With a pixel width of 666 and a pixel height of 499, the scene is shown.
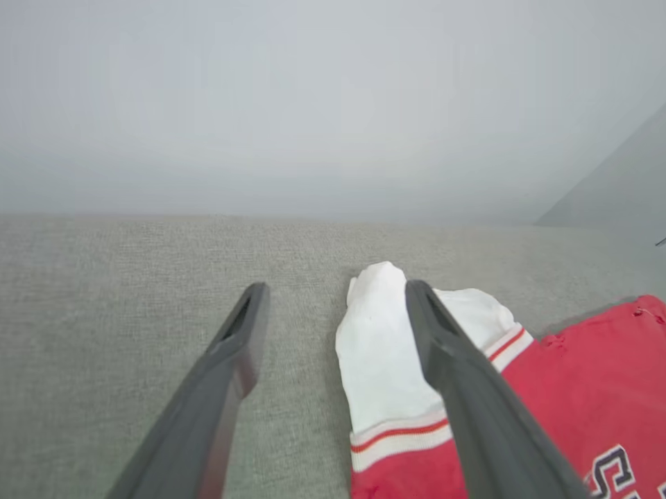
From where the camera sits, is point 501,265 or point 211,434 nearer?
point 211,434

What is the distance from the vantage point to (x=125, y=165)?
0.36 metres

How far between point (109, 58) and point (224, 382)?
0.33 m

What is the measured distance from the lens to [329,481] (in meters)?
0.19

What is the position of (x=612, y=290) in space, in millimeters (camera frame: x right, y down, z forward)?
(334, 49, 401)

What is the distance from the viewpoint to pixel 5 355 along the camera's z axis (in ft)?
0.63

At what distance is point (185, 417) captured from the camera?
6.3 cm

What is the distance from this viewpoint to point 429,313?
0.294 feet

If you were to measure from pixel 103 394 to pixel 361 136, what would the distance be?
0.34 m

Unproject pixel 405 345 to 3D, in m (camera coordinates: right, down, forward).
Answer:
(0.053, 0.070, 0.254)

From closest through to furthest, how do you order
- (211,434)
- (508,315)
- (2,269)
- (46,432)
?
(211,434), (46,432), (2,269), (508,315)

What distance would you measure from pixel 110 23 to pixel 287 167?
207mm

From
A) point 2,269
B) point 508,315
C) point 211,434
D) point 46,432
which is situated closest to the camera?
point 211,434

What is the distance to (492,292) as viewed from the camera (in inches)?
13.16

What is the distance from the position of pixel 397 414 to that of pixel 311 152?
28.8cm

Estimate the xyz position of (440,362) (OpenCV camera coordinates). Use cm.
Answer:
(2.5, 2.6, 8.0)

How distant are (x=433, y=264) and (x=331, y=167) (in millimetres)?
175

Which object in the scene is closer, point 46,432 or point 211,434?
point 211,434

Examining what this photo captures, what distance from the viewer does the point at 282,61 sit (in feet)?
1.02

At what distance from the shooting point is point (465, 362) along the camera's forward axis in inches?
2.94

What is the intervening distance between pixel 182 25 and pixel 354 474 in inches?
13.64

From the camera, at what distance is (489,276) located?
1.150 ft

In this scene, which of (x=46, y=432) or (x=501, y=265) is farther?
(x=501, y=265)
